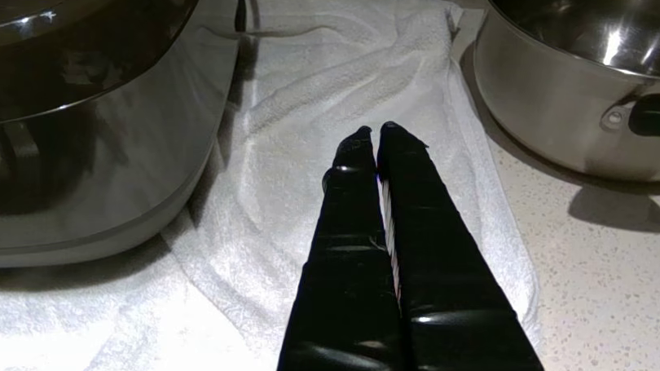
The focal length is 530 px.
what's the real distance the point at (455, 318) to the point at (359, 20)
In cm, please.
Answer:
51.1
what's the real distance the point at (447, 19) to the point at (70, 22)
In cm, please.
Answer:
39.3
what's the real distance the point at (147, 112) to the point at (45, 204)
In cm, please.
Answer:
7.2
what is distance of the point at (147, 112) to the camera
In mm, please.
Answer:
275
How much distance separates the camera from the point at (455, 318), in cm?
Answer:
7.4
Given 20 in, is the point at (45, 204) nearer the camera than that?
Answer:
yes
